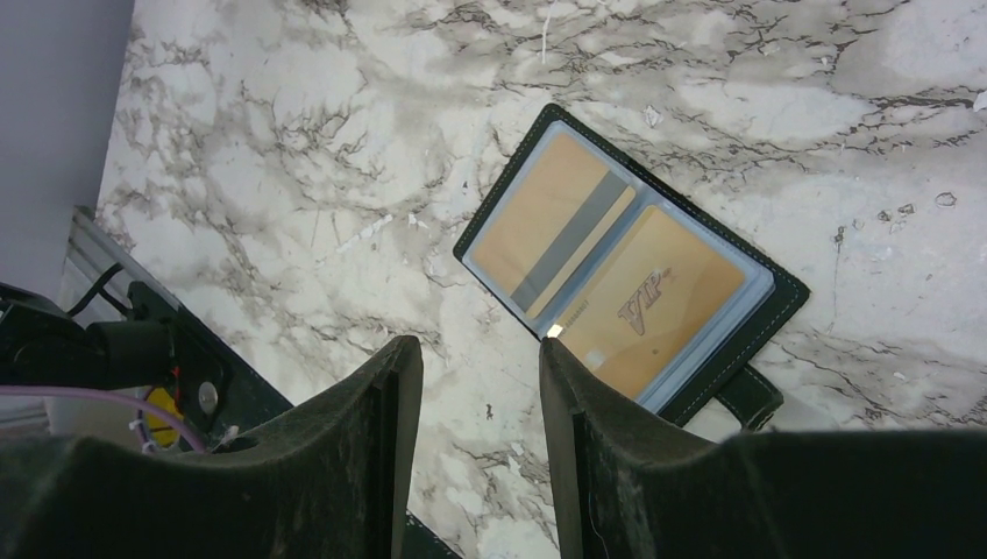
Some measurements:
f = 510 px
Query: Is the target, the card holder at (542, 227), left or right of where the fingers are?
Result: Pretty sure it's right.
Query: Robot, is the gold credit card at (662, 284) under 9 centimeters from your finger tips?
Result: No
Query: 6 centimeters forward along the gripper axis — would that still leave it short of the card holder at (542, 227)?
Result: Yes
